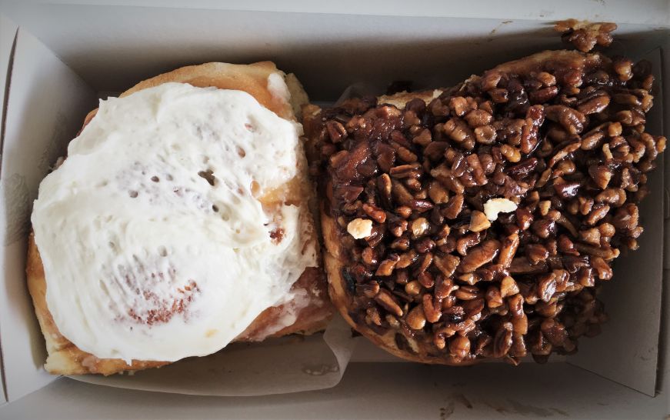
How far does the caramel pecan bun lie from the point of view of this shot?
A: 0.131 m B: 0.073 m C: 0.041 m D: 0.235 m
D
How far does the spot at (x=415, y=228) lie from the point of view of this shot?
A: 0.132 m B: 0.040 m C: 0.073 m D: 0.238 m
D
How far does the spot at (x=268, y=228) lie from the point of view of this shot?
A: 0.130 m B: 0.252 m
B
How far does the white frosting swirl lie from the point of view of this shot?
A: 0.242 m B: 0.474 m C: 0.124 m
A
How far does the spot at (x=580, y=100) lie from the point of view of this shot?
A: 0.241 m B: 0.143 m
A
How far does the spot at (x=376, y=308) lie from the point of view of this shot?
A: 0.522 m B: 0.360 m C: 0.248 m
C
